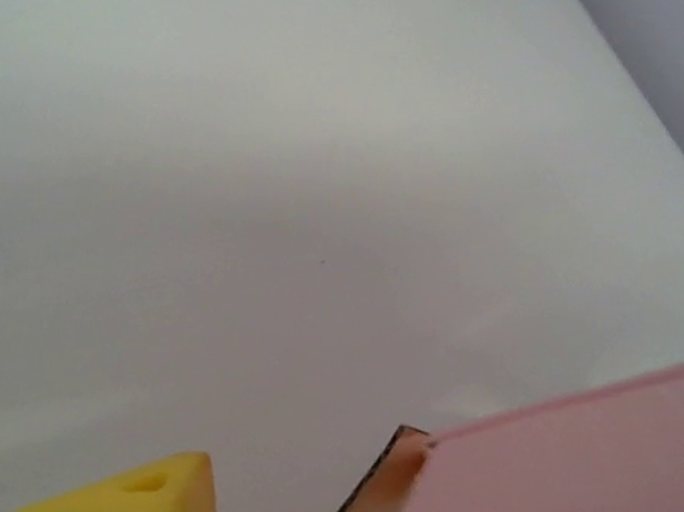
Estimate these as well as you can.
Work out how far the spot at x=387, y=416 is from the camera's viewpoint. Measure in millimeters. 276 mm
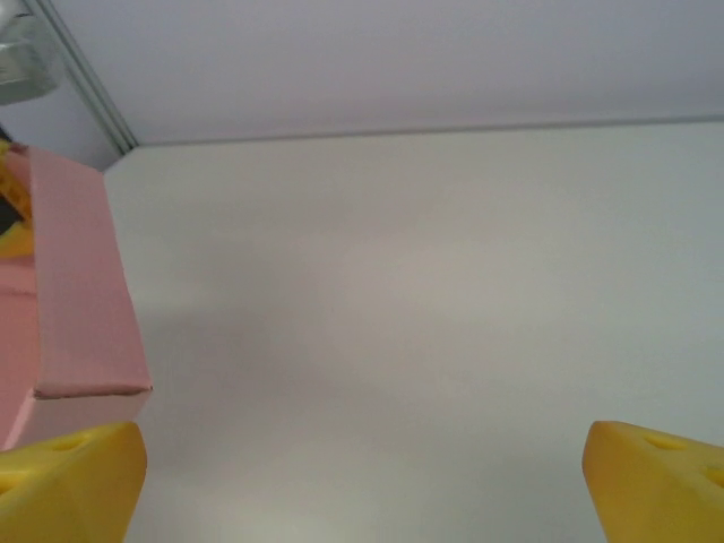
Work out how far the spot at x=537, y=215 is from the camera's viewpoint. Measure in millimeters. 445 mm
